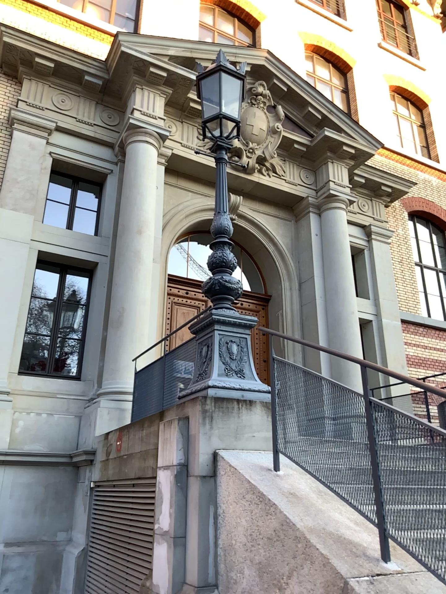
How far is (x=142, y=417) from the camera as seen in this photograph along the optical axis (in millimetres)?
4707

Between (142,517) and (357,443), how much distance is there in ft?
7.33

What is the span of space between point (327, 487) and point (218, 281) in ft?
7.03

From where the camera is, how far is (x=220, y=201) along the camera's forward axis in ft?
15.4

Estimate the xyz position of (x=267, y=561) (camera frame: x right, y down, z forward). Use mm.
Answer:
(253, 1520, 2762)

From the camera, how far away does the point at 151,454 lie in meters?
4.02

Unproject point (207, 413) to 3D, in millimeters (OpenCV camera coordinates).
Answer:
(-114, 913, 3674)

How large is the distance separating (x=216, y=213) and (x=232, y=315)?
1047 mm

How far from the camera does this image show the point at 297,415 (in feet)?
10.8

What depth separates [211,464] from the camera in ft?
11.4

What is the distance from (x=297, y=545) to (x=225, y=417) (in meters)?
1.26

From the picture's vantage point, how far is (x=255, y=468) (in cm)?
325

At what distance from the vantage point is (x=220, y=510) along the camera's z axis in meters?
3.32

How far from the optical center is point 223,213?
473 centimetres

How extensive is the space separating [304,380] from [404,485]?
1063 millimetres

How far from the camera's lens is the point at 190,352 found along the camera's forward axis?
4.43 metres

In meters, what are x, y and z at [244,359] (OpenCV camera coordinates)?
(0.18, 0.58, 4.16)
